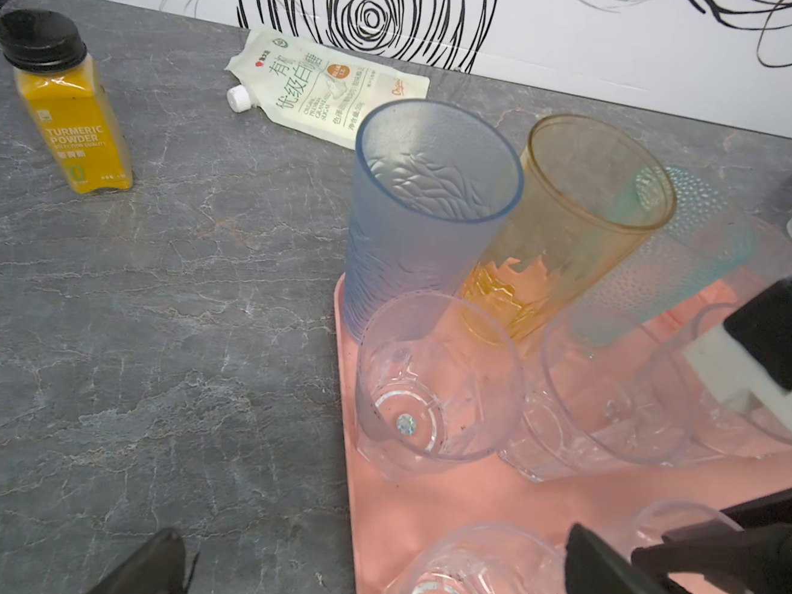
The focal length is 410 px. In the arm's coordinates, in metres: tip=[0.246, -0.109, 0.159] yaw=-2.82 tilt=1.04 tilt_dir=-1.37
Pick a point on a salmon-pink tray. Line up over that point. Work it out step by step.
Salmon-pink tray: pixel (402, 515)
Where the gripper would land: (314, 571)
Gap right in the image ≈ 0.050 m
Gap up in the image ≈ 0.027 m
Image right, in the arm's axes = (cos(yaw), sin(yaw)) = (cos(-2.82), sin(-2.82)) = (-0.949, -0.316)
Image up, in the arm's axes = (-sin(yaw), cos(yaw)) = (0.316, -0.949)
Move = gap right · image right + gap up · image up = 0.050 · (-0.949, -0.316) + 0.027 · (0.316, -0.949) = (-0.039, -0.041) m
Goal = tip + move = (0.246, -0.109) + (-0.039, -0.041) = (0.207, -0.150) m
Distance to move = √((-0.039)² + (-0.041)²) = 0.057 m
Lined up to begin with (within 0.02 m)? 0.057 ≥ 0.02, so no
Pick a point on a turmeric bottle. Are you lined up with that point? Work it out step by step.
Turmeric bottle: pixel (56, 70)
Where the gripper would land: (314, 571)
Gap right in the image ≈ -0.183 m
Gap up in the image ≈ 0.243 m
Image right, in the arm's axes = (cos(yaw), sin(yaw)) = (cos(-2.82), sin(-2.82)) = (-0.949, -0.316)
Image up, in the arm's axes = (-sin(yaw), cos(yaw)) = (0.316, -0.949)
Move = gap right · image right + gap up · image up = -0.183 · (-0.949, -0.316) + 0.243 · (0.316, -0.949) = (0.250, -0.173) m
Goal = tip + move = (0.246, -0.109) + (0.250, -0.173) = (0.496, -0.282) m
Distance to move = √(0.250² + (-0.173)²) = 0.304 m
Lined up (within 0.02 m)? 0.304 ≥ 0.02, so no
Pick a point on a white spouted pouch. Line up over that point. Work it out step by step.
White spouted pouch: pixel (317, 88)
Where the gripper would land: (314, 571)
Gap right in the image ≈ -0.029 m
Gap up in the image ≈ 0.405 m
Image right, in the arm's axes = (cos(yaw), sin(yaw)) = (cos(-2.82), sin(-2.82)) = (-0.949, -0.316)
Image up, in the arm's axes = (-sin(yaw), cos(yaw)) = (0.316, -0.949)
Move = gap right · image right + gap up · image up = -0.029 · (-0.949, -0.316) + 0.405 · (0.316, -0.949) = (0.156, -0.375) m
Goal = tip + move = (0.246, -0.109) + (0.156, -0.375) = (0.402, -0.484) m
Distance to move = √(0.156² + (-0.375)²) = 0.406 m
Lined up to begin with (within 0.02 m)? 0.406 ≥ 0.02, so no
